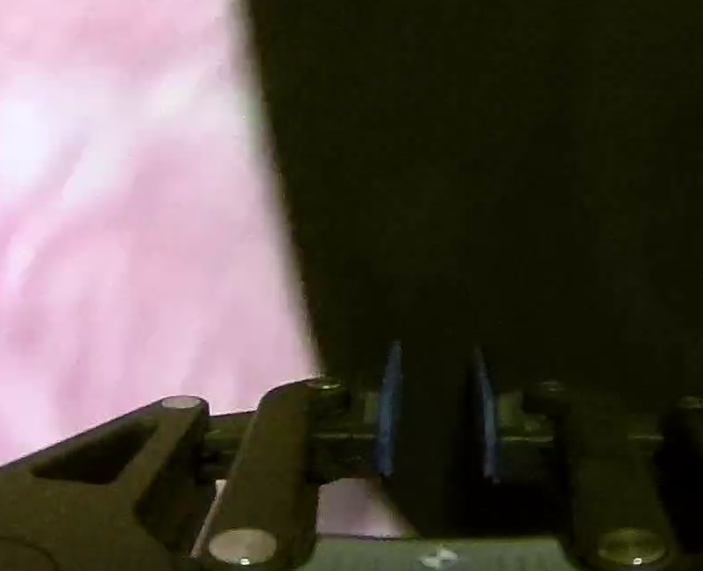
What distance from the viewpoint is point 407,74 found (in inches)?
7.72

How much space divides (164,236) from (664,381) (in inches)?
5.72

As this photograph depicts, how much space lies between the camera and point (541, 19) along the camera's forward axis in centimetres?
20.7

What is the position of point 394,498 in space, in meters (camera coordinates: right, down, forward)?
(0.010, 0.053, 0.158)

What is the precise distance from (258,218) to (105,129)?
5.8 cm

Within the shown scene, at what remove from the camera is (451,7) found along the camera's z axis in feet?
0.674

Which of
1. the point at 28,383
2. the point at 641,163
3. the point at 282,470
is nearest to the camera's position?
the point at 282,470

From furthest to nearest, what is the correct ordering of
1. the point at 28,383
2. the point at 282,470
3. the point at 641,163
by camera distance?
the point at 641,163 → the point at 28,383 → the point at 282,470

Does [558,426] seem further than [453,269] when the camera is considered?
No

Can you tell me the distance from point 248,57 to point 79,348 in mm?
103

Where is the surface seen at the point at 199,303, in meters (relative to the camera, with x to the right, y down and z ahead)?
(-0.040, 0.005, 0.173)

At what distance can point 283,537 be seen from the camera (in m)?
0.067

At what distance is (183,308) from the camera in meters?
0.173

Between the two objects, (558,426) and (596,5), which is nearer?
(558,426)

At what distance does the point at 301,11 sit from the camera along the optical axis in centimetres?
20.3

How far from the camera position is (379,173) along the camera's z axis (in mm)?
187

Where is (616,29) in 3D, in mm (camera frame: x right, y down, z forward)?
(93, -90, 209)

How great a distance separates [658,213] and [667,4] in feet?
0.303

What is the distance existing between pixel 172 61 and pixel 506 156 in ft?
0.359

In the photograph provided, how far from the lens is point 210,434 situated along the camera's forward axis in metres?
0.098

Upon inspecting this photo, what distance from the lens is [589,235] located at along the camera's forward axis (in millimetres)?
184

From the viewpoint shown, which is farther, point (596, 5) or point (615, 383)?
point (596, 5)

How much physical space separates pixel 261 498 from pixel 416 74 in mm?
154
